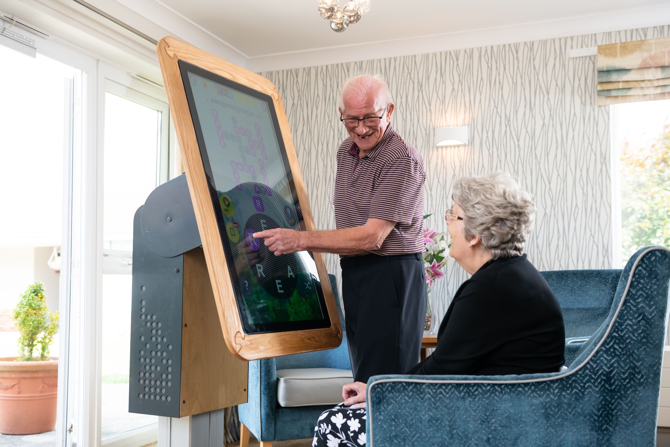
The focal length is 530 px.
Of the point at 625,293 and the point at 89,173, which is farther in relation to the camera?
the point at 89,173

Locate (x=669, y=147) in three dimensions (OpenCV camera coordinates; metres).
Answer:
(2.09, -0.47, 3.34)

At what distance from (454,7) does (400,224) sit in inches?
81.4

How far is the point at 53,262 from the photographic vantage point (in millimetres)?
3889

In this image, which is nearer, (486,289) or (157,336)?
(486,289)

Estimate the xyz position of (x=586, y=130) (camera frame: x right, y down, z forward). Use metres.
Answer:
(1.59, -0.59, 3.38)

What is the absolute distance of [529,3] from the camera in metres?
3.14

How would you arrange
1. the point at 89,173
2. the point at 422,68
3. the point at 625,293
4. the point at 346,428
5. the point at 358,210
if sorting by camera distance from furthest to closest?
the point at 422,68
the point at 89,173
the point at 358,210
the point at 346,428
the point at 625,293

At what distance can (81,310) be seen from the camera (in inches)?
109

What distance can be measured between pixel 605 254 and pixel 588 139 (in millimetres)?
732

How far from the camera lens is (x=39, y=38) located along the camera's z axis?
8.46ft

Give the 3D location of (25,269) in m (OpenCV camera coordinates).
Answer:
(-2.16, 0.32, 3.74)

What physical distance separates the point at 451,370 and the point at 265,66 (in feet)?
10.9

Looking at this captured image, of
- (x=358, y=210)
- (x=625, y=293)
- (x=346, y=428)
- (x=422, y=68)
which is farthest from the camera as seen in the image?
(x=422, y=68)

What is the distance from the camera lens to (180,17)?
3.26 m

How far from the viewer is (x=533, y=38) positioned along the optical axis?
3.45 meters

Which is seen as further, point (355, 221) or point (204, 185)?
point (355, 221)

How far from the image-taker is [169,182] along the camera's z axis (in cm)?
144

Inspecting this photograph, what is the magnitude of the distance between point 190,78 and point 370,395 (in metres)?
0.95

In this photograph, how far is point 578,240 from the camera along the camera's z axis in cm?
335

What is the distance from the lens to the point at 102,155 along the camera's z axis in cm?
289

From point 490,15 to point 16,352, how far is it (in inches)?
146

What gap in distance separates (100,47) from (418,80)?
202cm
